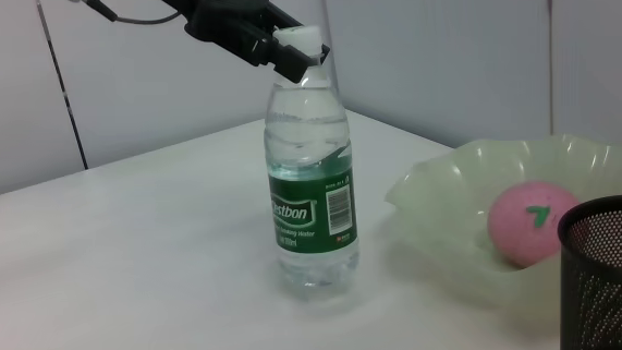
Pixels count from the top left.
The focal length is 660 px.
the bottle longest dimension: 15.0 centimeters.
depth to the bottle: 43.6 centimeters.
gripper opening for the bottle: 5.8 centimeters.
